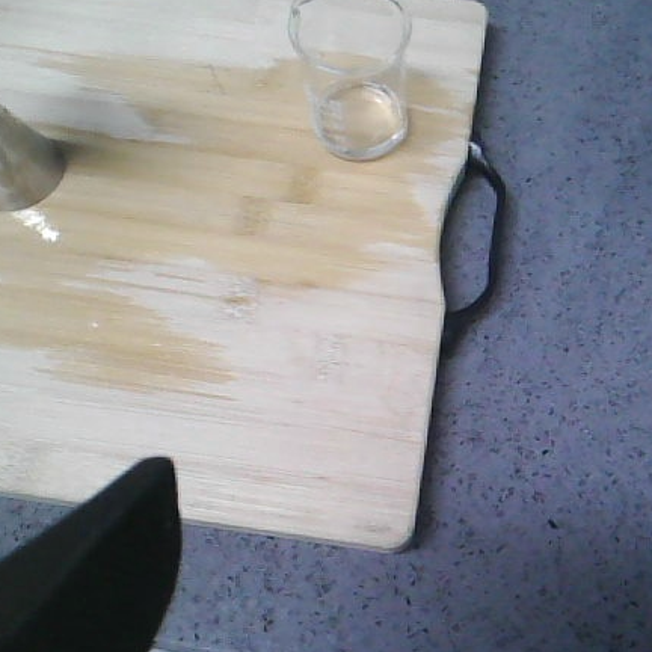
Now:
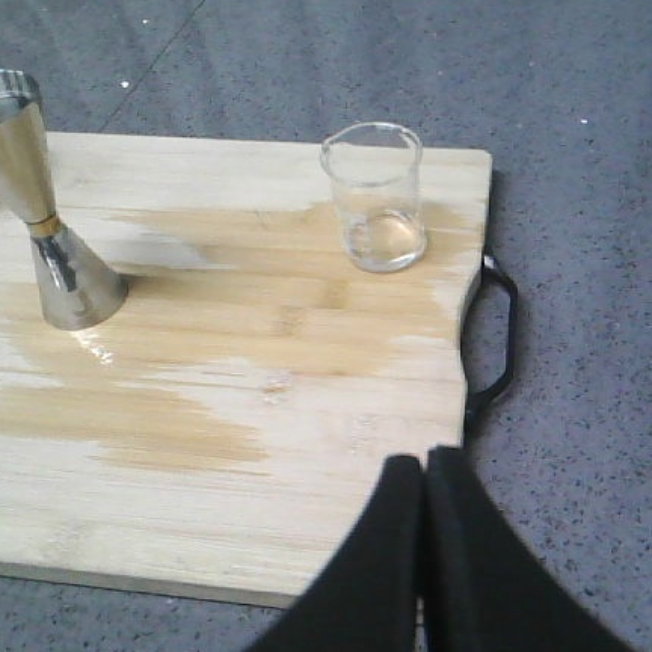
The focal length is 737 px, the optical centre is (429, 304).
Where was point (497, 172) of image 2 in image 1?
[491, 28]
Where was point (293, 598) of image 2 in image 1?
[260, 532]
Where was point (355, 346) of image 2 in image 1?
[326, 251]
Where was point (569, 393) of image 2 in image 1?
[551, 311]
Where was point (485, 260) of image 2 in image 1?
[472, 149]
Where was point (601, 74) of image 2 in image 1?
out of view
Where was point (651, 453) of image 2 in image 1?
[627, 382]
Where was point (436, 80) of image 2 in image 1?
out of view
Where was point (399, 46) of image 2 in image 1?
out of view
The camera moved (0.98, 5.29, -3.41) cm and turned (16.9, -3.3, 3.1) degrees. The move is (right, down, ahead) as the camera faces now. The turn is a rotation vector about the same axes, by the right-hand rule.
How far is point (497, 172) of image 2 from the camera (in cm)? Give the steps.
Same point in image 1: (491, 28)
Lens distortion: small
Corrected for the turn = (491, 28) rotated by (-16.9, 3.3, -3.1) degrees = (521, 252)
Shift in y = 252 − 172 = 80 px
Pixels from centre = 252 − 304 = -52 px
Depth = (focal length × move down − pixels from centre × move ahead) ÷ shift = (737 × 5.29 − (-52) × (-3.41)) ÷ 80 = (3898.73 − 177.32) ÷ 80 = 3721.41 ÷ 80 = 46.5 cm
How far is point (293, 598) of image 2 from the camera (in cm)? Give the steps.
Same point in image 1: (260, 532)
Lens distortion: small
Corrected for the turn = (260, 532) rotated by (-16.9, 3.3, -3.1) degrees = (303, 808)
Shift in y = 808 − 598 = 210 px
Pixels from centre = 808 − 304 = 504 px
Depth = (focal length × move down − pixels from centre × move ahead) ÷ shift = (737 × 5.29 − 504 × (-3.41)) ÷ 210 = (3898.73 − (-1718.64)) ÷ 210 = 5617.37 ÷ 210 = 26.7 cm
